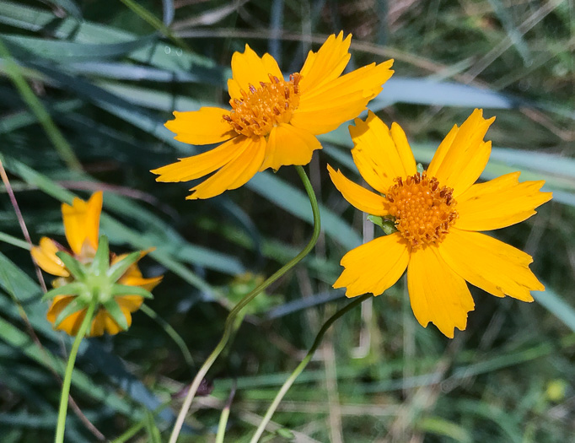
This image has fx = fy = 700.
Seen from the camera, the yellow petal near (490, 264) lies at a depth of 13.0 centimetres.
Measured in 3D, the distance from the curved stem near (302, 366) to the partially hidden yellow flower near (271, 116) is 4.7 centimetres.
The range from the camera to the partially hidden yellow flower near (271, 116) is 13.4 centimetres.
